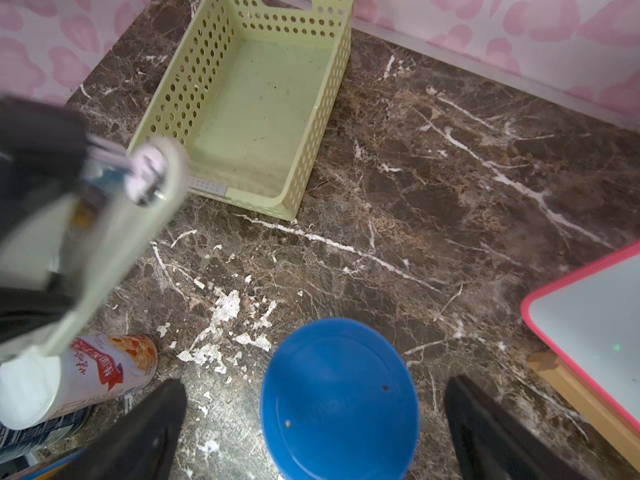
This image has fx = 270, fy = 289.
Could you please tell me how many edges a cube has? Twelve edges
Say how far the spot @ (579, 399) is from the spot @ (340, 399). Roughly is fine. Going straight from the spot @ (579, 399) to the spot @ (340, 399) covers 24 cm.
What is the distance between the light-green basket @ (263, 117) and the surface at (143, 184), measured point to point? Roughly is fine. The estimated distance from the surface at (143, 184) to the light-green basket @ (263, 117) is 33 cm.
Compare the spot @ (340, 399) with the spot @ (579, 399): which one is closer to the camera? Out of the spot @ (340, 399) and the spot @ (579, 399), closest to the camera is the spot @ (340, 399).
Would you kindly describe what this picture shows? A view from above shows a dark marbled surface holding a light-green basket, a round blue object, a white board-like object with a pinkish-red edge, and some items at the left, with blurry dark gripper fingers in the foreground.
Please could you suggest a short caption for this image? Household items on a marbled surface
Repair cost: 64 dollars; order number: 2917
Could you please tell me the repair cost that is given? The repair cost is 64 dollars.
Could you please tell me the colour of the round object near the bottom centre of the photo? Bright blue
